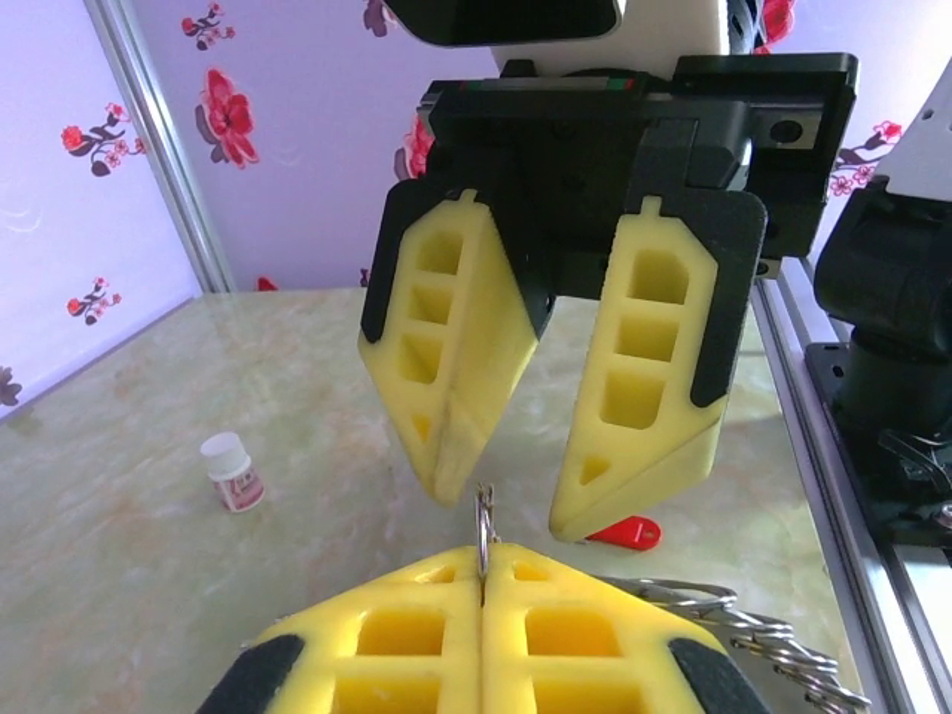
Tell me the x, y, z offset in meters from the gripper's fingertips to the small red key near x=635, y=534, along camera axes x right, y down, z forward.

(0.089, 0.070, 0.233)

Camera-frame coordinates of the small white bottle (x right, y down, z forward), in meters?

(-0.160, 0.089, 0.396)

